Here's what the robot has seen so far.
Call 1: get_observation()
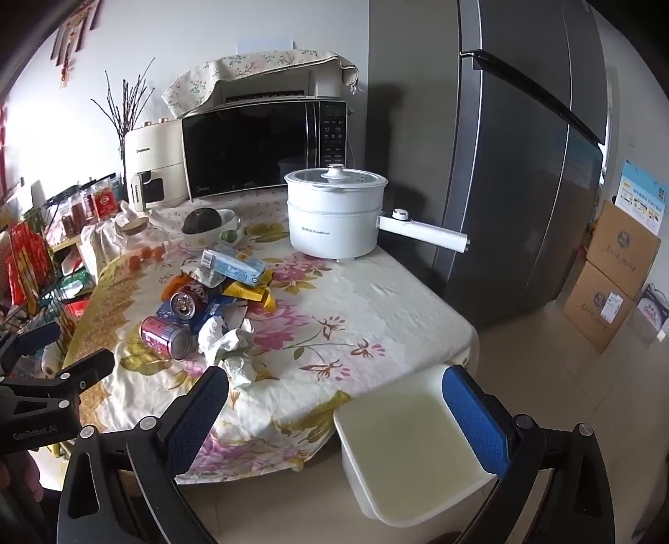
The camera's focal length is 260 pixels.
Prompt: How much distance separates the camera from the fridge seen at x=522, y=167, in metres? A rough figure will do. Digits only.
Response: 0.44

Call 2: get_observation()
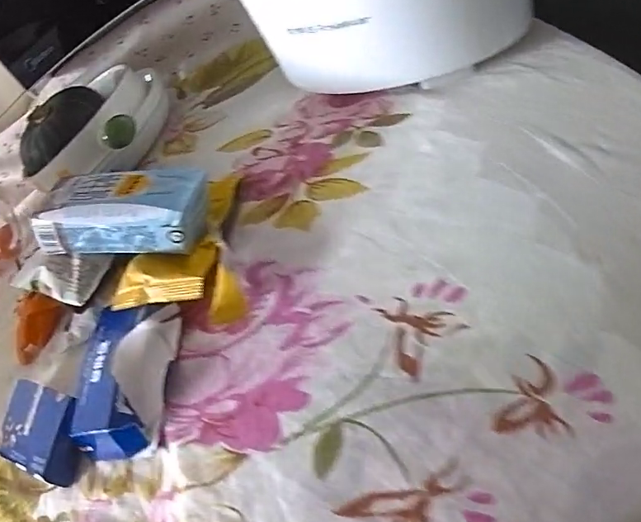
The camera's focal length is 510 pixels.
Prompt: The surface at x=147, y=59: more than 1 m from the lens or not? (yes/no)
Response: No.

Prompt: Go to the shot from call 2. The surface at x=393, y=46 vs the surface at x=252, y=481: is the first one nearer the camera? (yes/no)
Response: No.

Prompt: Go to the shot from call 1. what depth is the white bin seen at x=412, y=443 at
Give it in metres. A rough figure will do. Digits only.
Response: 0.38

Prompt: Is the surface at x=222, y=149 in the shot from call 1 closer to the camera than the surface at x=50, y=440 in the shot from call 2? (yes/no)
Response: No.

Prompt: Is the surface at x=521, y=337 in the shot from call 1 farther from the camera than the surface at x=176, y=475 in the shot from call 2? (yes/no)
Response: Yes.

